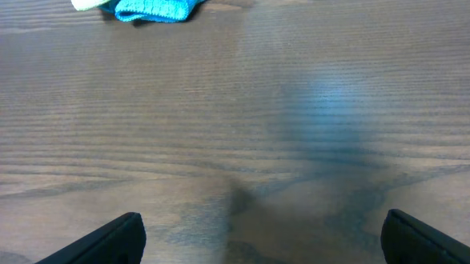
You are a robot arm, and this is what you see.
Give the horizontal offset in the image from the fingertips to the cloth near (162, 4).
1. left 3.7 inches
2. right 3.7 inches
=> 1. left 3.7 inches
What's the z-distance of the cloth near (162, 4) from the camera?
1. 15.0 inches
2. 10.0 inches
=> 2. 10.0 inches
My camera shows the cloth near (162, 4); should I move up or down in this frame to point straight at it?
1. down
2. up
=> 2. up
